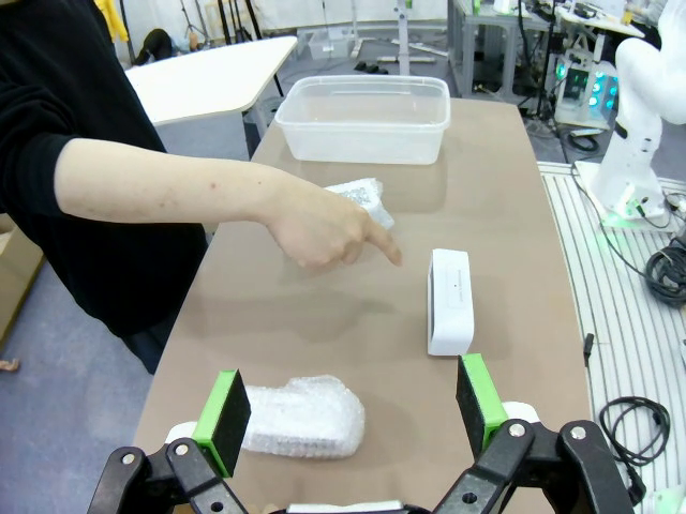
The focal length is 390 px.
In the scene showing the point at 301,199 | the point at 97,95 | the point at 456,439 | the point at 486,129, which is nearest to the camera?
the point at 301,199

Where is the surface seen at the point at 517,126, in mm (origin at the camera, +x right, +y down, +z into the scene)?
(392, -314, 799)

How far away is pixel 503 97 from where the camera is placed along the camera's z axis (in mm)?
2295

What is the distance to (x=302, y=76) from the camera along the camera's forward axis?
3072 millimetres

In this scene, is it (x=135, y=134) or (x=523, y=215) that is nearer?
(x=135, y=134)

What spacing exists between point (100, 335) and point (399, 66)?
9.055ft

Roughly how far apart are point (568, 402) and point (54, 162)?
0.684 metres

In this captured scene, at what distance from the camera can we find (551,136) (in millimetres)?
2192

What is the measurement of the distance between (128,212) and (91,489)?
155.0 centimetres

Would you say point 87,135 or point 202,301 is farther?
point 202,301

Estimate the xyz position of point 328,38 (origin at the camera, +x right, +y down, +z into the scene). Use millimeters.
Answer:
(-177, -2224, 3402)

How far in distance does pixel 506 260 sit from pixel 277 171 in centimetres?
38.1

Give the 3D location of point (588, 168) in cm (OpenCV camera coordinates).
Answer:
(64.5, -25.2, 87.7)

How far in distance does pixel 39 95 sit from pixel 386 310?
55.4 centimetres

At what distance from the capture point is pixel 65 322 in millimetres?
1722

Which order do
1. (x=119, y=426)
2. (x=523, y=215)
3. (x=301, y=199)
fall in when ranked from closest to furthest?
1. (x=301, y=199)
2. (x=523, y=215)
3. (x=119, y=426)

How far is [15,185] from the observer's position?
356mm

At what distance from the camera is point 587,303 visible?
2.131 feet

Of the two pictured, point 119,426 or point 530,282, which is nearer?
point 530,282

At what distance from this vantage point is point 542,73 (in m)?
2.072

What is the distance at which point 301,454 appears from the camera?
380 mm

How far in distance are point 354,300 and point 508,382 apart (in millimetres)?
242

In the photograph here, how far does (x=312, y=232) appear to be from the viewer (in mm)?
392
